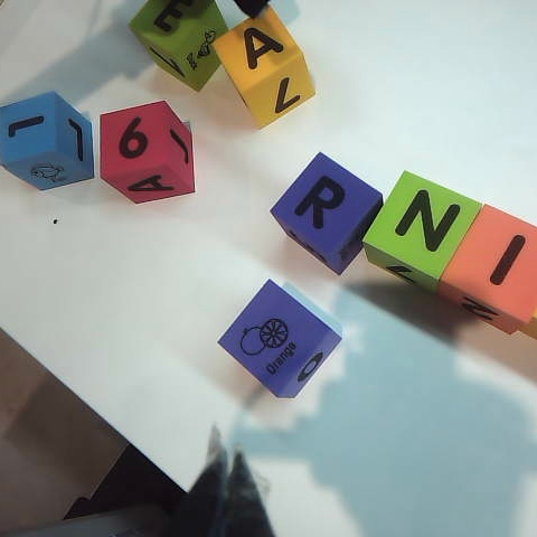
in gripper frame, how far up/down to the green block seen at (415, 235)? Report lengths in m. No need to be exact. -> 0.06 m down
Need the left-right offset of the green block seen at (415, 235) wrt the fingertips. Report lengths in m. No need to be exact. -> 0.09 m to the right
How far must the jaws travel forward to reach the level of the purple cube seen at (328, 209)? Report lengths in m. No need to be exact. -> 0.23 m
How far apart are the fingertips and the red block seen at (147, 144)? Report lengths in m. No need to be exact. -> 0.31 m
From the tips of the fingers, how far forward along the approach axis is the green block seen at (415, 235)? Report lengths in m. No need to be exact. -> 0.21 m
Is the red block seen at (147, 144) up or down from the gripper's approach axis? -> down
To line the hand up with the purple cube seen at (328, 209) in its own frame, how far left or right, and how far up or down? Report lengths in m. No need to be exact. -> 0.04 m to the right; 0.06 m down
